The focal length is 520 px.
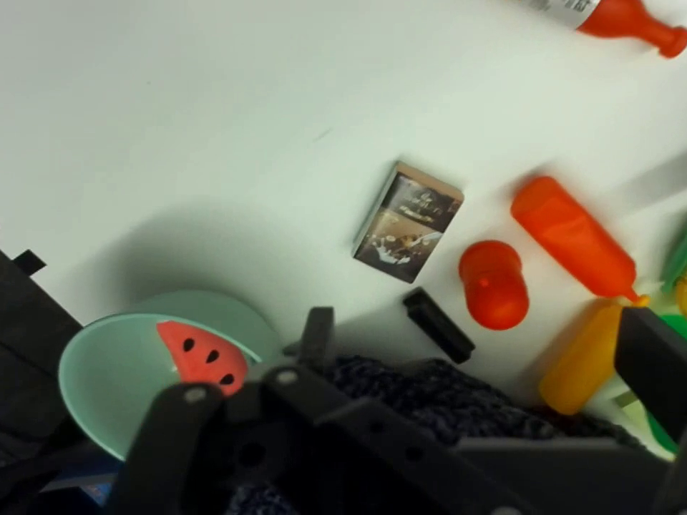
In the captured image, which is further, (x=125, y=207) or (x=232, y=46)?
(x=125, y=207)

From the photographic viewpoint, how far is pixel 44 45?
0.344 m

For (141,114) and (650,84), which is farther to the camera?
(141,114)

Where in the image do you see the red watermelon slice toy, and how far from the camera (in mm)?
[207, 358], 401 mm

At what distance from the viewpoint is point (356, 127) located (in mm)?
343

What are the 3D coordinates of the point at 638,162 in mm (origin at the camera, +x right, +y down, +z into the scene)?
(191, -61, 330)

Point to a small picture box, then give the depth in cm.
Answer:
[407,225], 35.1 cm

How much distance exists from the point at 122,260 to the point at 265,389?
34.8 cm

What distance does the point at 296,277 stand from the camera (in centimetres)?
41.0

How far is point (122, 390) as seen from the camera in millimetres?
418

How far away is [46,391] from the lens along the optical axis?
172.5 cm

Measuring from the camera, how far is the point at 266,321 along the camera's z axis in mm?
435

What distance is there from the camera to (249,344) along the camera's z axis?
34.3 centimetres

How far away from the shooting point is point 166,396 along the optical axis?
10.9 cm

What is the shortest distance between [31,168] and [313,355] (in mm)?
352

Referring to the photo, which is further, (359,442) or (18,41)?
(18,41)

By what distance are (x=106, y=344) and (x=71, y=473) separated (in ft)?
2.067

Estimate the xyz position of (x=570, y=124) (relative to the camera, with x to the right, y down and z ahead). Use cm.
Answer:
(14.3, -8.4, 32.4)

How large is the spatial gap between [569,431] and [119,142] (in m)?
0.391
